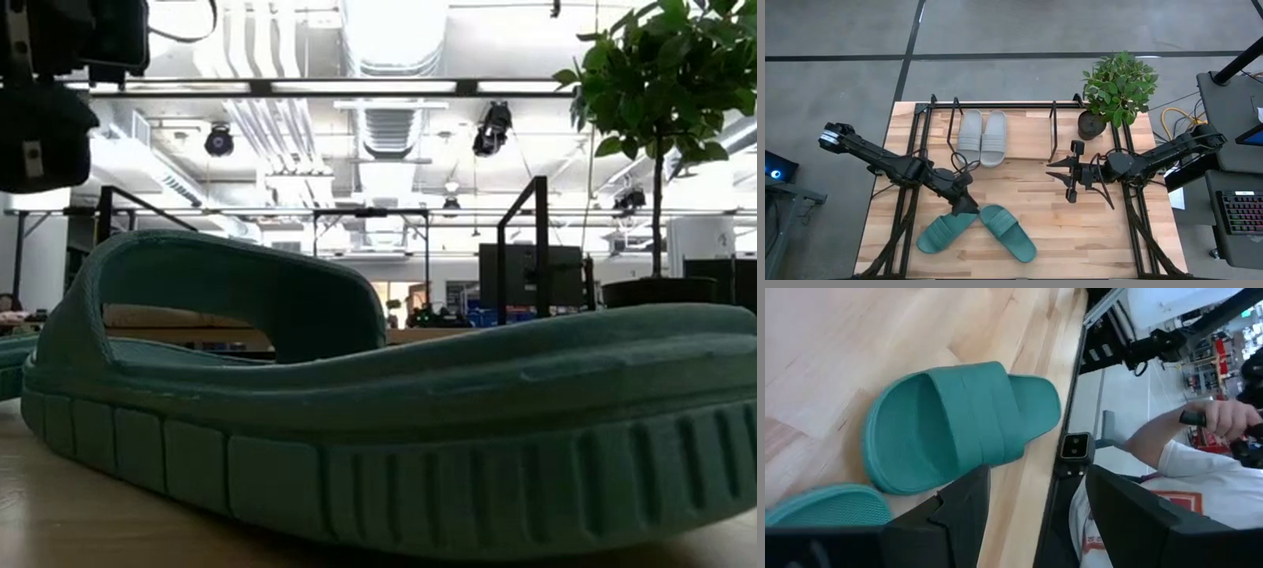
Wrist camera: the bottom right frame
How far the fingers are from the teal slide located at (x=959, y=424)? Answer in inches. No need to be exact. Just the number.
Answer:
4
